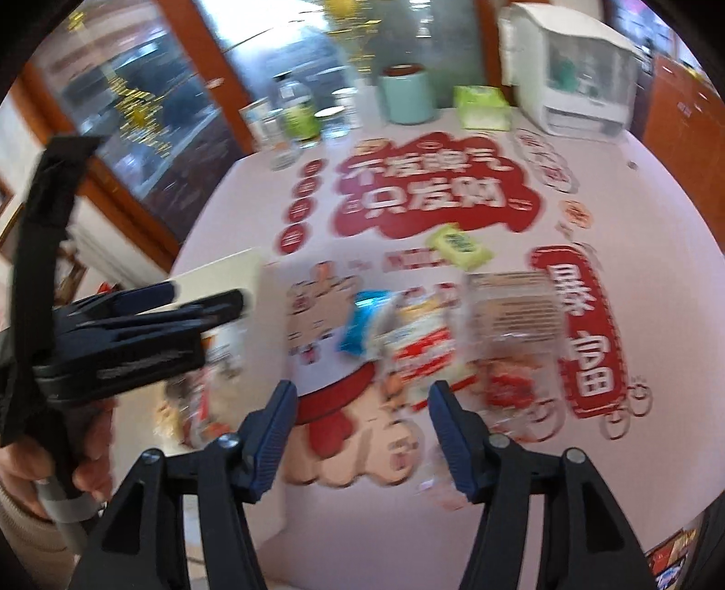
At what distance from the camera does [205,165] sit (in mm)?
1404

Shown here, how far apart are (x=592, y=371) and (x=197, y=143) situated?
6.469 feet

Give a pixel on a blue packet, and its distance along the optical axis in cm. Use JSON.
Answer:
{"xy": [361, 325], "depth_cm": 27.4}

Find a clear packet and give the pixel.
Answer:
[512, 295]

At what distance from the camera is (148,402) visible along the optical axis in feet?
0.95

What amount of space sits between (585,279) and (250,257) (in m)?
0.39

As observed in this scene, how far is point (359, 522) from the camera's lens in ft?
0.63

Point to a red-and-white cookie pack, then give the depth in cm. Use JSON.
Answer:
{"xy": [420, 350], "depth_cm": 24.2}

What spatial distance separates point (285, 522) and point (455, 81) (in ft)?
2.80

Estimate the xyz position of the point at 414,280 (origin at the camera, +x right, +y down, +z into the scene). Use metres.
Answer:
(0.058, -0.017, 0.313)

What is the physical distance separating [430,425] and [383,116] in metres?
0.59

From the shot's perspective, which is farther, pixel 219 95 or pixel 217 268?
pixel 219 95

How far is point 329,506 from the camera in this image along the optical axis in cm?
20.7

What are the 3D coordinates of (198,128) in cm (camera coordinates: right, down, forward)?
(-103.9, -108.5, 133.2)

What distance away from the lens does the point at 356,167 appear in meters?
0.47

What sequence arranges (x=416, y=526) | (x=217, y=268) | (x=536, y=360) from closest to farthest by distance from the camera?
(x=416, y=526) < (x=536, y=360) < (x=217, y=268)

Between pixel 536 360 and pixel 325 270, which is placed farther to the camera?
pixel 325 270

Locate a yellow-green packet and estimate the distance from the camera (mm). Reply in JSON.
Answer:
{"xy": [460, 244], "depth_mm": 302}

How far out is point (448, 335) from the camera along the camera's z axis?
243 millimetres

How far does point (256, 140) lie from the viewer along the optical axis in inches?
24.30

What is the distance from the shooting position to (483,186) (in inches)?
14.38
